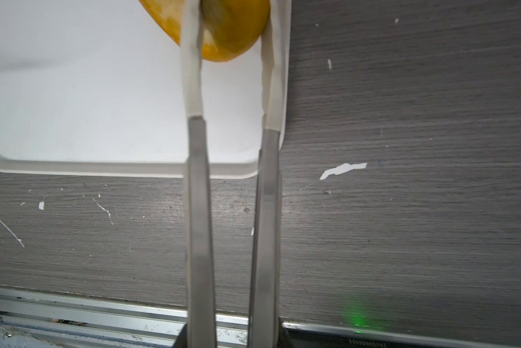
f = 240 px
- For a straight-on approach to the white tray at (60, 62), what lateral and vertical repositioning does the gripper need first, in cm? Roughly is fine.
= 14 left and 9 up
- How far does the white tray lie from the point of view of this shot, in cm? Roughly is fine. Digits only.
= 20
